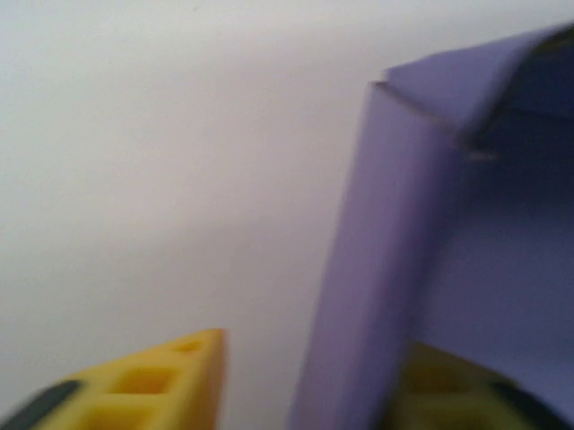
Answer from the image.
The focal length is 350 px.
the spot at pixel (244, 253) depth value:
14 cm
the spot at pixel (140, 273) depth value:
13 cm
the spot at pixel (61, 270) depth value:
14 cm
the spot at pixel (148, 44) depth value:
18 cm
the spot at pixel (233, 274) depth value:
13 cm
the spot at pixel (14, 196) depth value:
15 cm
